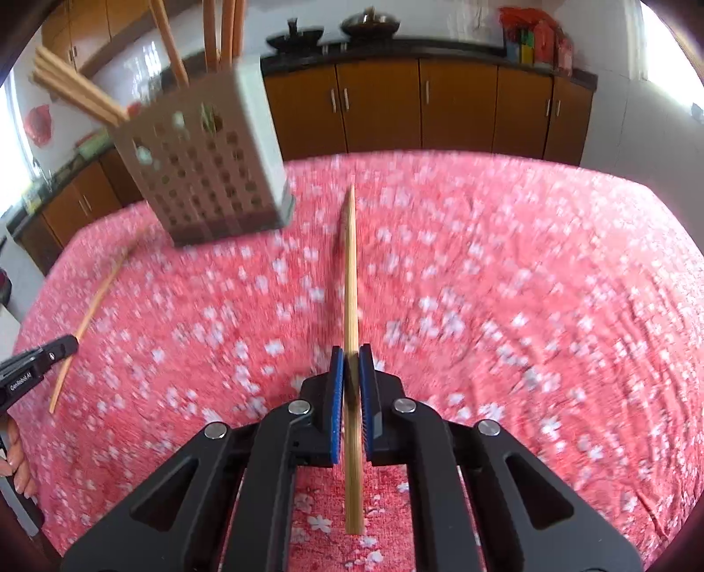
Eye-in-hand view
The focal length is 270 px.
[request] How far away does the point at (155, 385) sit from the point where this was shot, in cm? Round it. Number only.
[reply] 13
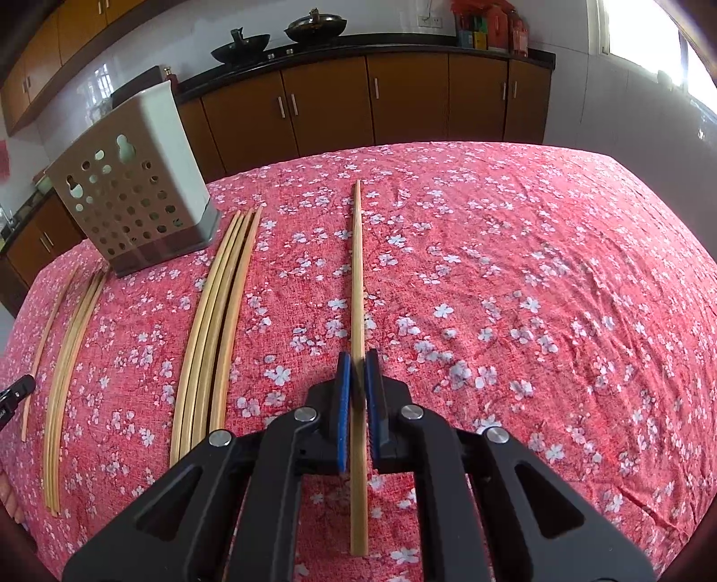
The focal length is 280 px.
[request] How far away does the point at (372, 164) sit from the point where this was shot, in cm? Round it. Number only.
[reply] 27
